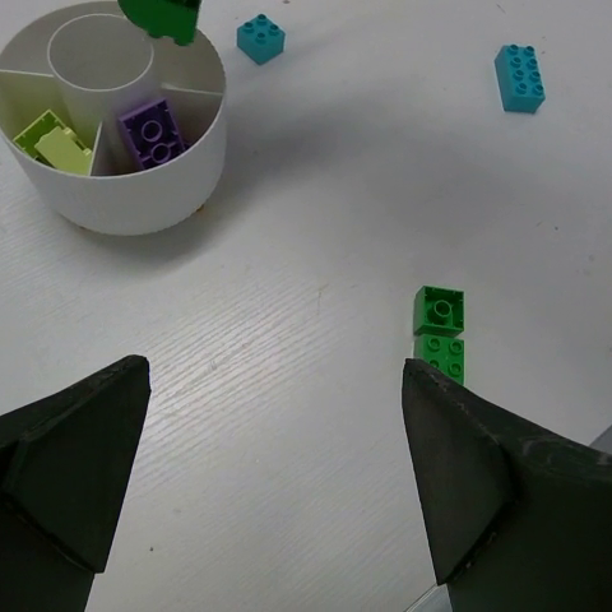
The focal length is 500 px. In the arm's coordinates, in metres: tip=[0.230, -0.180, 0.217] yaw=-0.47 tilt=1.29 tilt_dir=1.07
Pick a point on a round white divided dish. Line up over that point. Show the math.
Round white divided dish: at (80, 64)
Where the gripper would land: (246, 455)
Error right in the image ≈ -0.119 m
Error up in the image ≈ 0.222 m
Image right, in the arm's axes = (cos(yaw), sin(yaw)) = (cos(-0.47), sin(-0.47)) = (0.892, -0.453)
Image up, in the arm's axes = (-sin(yaw), cos(yaw)) = (0.453, 0.892)
Move = error right * image right + error up * image up = -0.119 * (0.892, -0.453) + 0.222 * (0.453, 0.892) = (-0.006, 0.252) m
New position = tip + move = (0.230, -0.180) + (-0.006, 0.252) = (0.224, 0.072) m
Length of the move = sqrt((-0.006)^2 + 0.252^2) = 0.252 m
Already lined up (within 0.02 m)? 0.252 >= 0.02, so no
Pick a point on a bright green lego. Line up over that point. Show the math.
Bright green lego: at (437, 306)
Where the gripper would land: (246, 455)
Error right in the image ≈ 0.138 m
Error up in the image ≈ 0.110 m
Image right, in the arm's axes = (cos(yaw), sin(yaw)) = (cos(-0.47), sin(-0.47)) = (0.892, -0.453)
Image up, in the arm's axes = (-sin(yaw), cos(yaw)) = (0.453, 0.892)
Move = error right * image right + error up * image up = 0.138 * (0.892, -0.453) + 0.110 * (0.453, 0.892) = (0.173, 0.036) m
New position = tip + move = (0.230, -0.180) + (0.173, 0.036) = (0.403, -0.144) m
Length of the move = sqrt(0.173^2 + 0.036^2) = 0.177 m
Already lined up (within 0.02 m)? 0.177 >= 0.02, so no
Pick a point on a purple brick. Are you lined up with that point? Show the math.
Purple brick: at (149, 128)
Where the gripper would land: (246, 455)
Error right in the image ≈ -0.072 m
Error up in the image ≈ 0.184 m
Image right, in the arm's axes = (cos(yaw), sin(yaw)) = (cos(-0.47), sin(-0.47)) = (0.892, -0.453)
Image up, in the arm's axes = (-sin(yaw), cos(yaw)) = (0.453, 0.892)
Move = error right * image right + error up * image up = -0.072 * (0.892, -0.453) + 0.184 * (0.453, 0.892) = (0.019, 0.197) m
New position = tip + move = (0.230, -0.180) + (0.019, 0.197) = (0.249, 0.017) m
Length of the move = sqrt(0.019^2 + 0.197^2) = 0.198 m
Lined up (within 0.02 m)? 0.198 >= 0.02, so no
